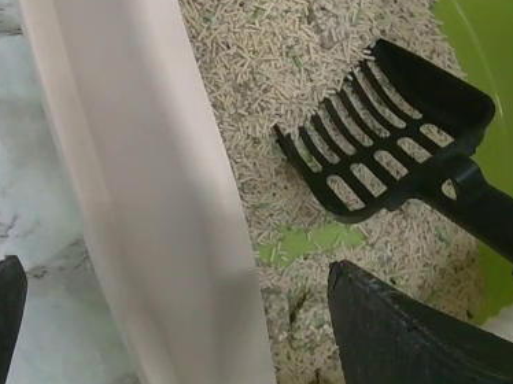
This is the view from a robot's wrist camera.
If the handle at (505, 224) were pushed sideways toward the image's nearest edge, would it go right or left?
right
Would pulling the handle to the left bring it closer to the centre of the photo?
yes
